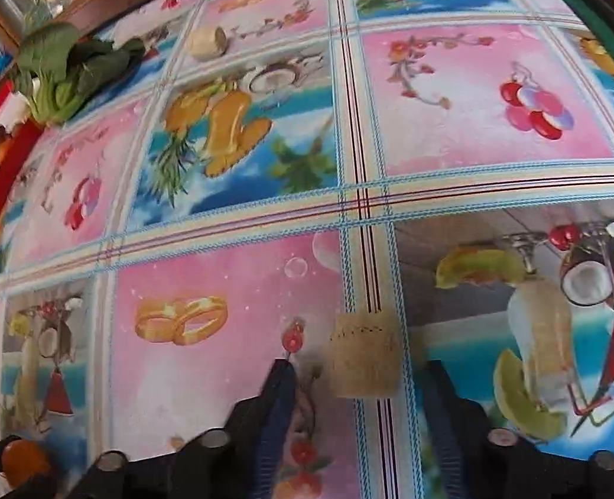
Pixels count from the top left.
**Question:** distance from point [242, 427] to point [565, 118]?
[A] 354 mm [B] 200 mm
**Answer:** [B] 200 mm

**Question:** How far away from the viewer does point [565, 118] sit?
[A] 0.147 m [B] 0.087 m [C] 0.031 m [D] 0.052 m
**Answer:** [A] 0.147 m

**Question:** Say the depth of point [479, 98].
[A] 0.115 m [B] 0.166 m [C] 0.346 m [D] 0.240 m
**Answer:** [B] 0.166 m

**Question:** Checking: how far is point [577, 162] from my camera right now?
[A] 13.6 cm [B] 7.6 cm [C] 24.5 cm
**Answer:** [A] 13.6 cm

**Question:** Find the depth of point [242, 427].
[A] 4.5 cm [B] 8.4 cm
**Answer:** [B] 8.4 cm

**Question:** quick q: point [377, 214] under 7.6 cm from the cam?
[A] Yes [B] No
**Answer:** [B] No

